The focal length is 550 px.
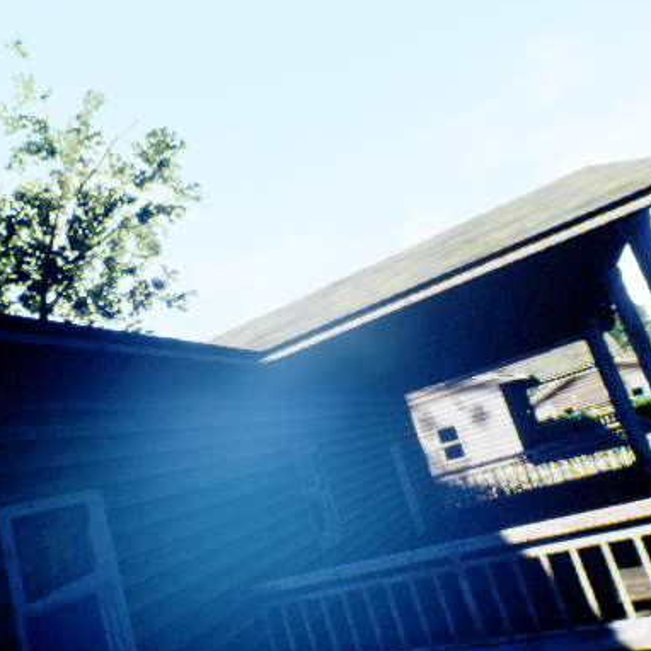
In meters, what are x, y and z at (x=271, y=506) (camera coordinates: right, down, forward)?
(-0.74, 2.49, 7.21)

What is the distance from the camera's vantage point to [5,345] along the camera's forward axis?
3.09m

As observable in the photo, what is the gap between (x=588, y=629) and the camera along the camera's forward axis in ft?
15.9

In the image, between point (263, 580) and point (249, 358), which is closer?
point (249, 358)

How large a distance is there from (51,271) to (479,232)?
21.7m

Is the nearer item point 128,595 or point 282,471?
point 128,595

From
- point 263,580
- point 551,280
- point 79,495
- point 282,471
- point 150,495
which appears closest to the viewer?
point 79,495

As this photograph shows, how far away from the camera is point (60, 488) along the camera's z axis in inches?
171

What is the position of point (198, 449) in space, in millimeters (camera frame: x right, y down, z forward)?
(-1515, 1480, 6263)

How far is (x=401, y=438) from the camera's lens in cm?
1404

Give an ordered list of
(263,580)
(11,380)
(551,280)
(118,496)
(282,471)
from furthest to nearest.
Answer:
(282,471)
(551,280)
(263,580)
(118,496)
(11,380)

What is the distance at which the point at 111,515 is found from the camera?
4.71 meters

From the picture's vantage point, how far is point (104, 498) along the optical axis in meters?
4.72

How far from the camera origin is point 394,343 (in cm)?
770

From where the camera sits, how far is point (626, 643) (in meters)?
4.59

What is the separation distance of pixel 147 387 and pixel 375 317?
2.52 meters

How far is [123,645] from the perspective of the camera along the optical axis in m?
4.31

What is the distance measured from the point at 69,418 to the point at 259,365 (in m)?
1.98

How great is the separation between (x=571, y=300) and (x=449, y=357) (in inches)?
105

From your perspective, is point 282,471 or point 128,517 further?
point 282,471

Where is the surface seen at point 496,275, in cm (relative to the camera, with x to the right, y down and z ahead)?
(173, -49, 582)

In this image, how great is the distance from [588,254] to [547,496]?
869 cm

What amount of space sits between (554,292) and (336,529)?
16.2 feet
